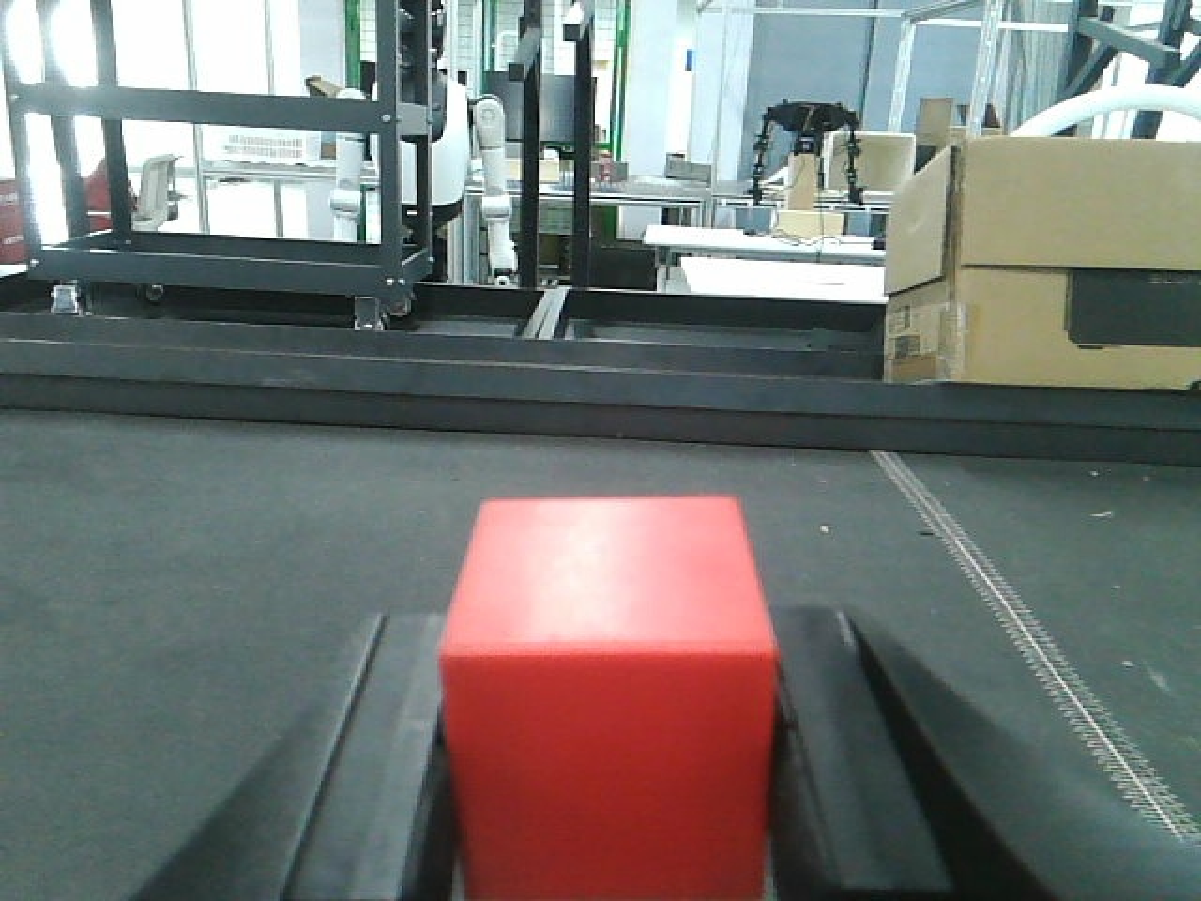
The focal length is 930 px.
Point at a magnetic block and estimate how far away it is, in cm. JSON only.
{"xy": [610, 733], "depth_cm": 8.7}
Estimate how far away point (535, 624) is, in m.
0.087
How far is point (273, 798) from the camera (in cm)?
7.8
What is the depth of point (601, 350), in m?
1.181
